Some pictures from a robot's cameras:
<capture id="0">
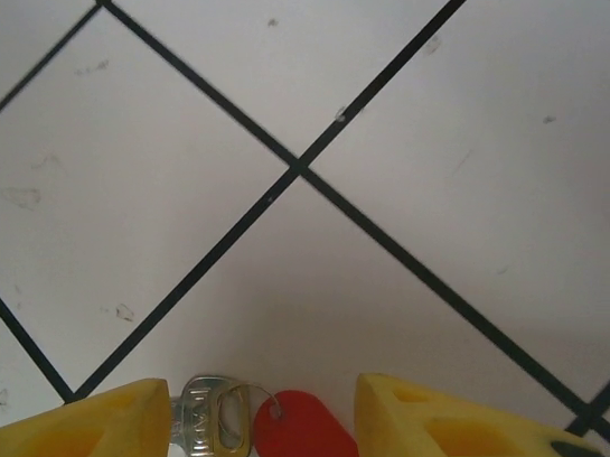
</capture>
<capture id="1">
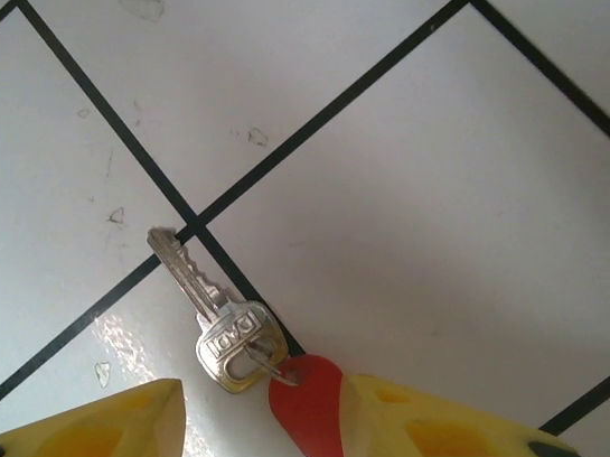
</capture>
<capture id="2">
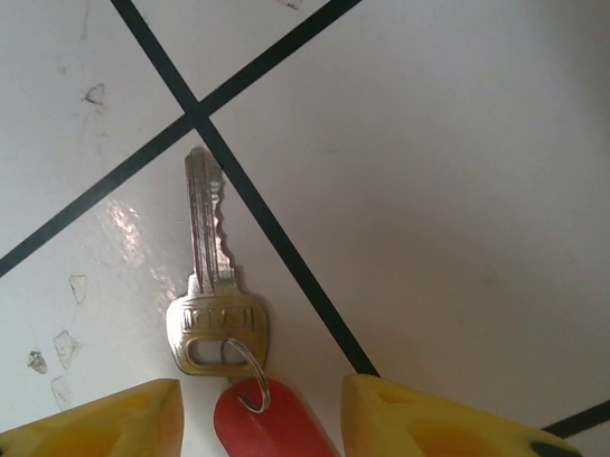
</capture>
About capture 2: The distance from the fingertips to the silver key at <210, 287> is 0.027 meters.
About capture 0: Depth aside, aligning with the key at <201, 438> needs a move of 0.016 meters to the left and 0.035 meters down.
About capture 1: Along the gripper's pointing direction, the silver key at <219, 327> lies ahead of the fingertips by 0.033 meters.
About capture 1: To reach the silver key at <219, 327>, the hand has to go left.
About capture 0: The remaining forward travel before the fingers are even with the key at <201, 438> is 0.018 meters.
